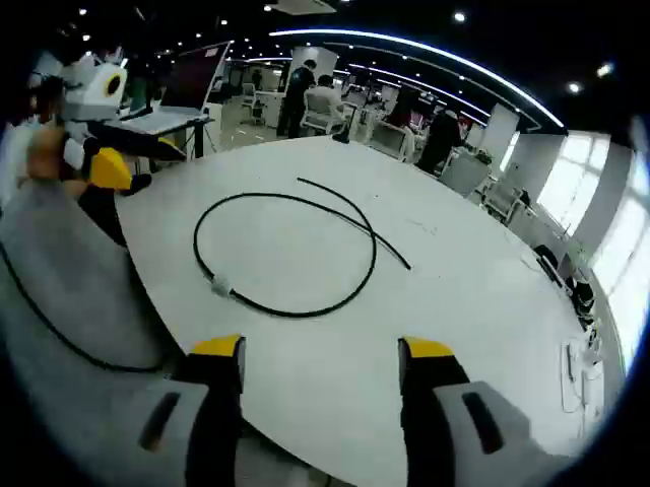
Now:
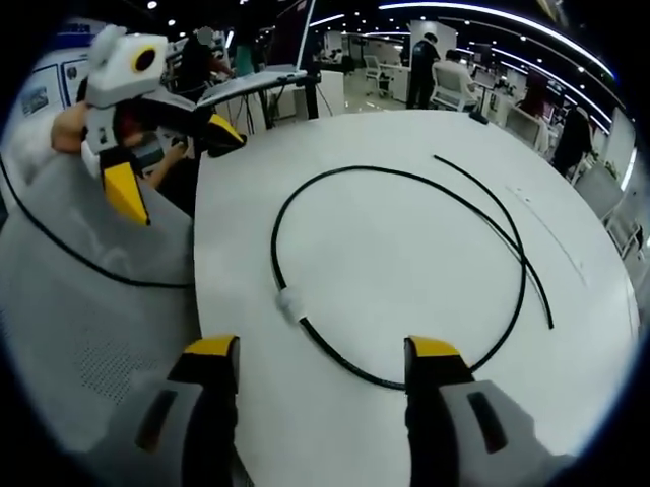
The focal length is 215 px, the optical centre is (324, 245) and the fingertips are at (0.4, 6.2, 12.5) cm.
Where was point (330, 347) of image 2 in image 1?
[253, 302]
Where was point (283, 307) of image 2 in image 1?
[216, 289]
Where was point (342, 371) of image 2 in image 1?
[264, 314]
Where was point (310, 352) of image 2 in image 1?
[240, 309]
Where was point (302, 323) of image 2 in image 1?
[231, 294]
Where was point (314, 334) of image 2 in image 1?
[241, 297]
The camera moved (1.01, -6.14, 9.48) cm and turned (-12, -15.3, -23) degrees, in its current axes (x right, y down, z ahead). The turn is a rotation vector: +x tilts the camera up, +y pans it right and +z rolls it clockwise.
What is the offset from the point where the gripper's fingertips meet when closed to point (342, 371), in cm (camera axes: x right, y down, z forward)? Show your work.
In image 1: (264, 314)
Lens distortion: too large to triangulate
Depth by eye ≈ 15.8 cm
Right of the camera ≈ 1.5 cm
Down from the camera ≈ 10.7 cm
From the fingertips = (right, down, depth) - fingertips = (1.5, 10.7, 15.8) - (0.4, 6.2, 12.5) = (1.1, 4.5, 3.3) cm
Between the fingers? no
